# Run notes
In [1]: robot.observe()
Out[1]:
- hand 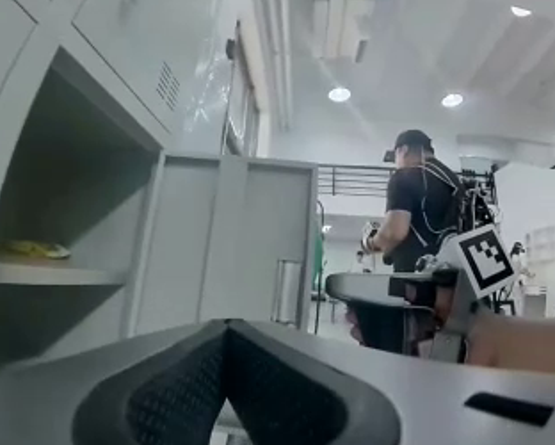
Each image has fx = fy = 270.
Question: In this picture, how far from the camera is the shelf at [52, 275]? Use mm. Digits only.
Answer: 249

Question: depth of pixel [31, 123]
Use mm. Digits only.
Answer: 306

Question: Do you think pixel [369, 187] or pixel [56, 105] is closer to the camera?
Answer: pixel [56, 105]

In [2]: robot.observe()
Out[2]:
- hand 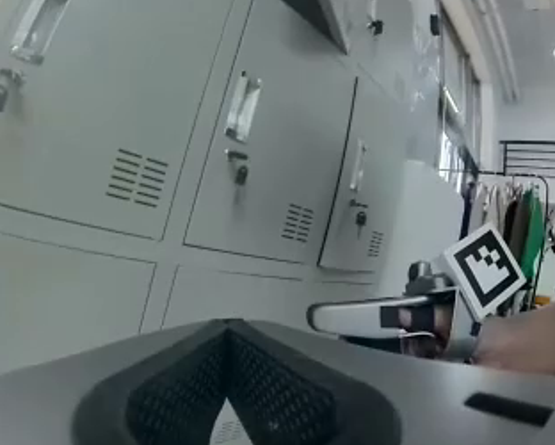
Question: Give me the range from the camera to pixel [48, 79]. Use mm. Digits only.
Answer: 200

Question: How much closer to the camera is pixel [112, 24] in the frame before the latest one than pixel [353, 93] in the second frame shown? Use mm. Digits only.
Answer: 329

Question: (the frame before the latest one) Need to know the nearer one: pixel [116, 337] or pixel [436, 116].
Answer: pixel [116, 337]

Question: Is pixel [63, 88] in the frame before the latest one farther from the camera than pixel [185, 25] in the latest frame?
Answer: no

